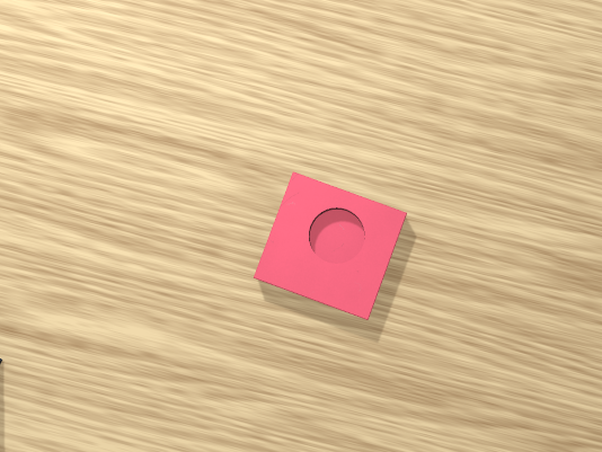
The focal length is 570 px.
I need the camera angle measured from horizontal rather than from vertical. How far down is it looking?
82°
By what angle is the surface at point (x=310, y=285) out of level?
0°
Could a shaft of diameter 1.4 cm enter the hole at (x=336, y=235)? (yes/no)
yes
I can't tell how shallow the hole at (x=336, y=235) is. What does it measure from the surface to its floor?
0.7 cm
